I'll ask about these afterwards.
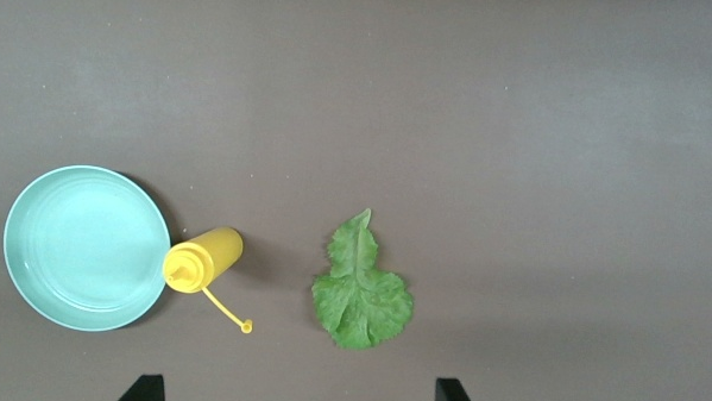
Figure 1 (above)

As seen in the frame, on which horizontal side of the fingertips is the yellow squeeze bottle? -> Left
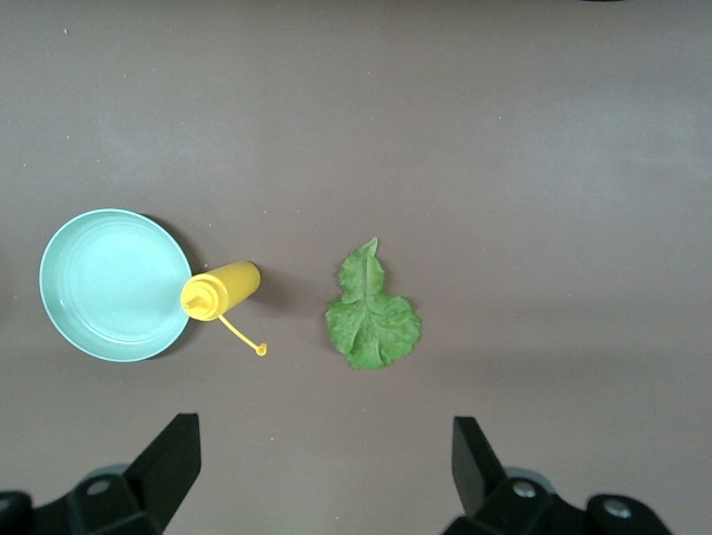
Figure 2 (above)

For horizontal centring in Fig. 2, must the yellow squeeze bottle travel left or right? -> Right
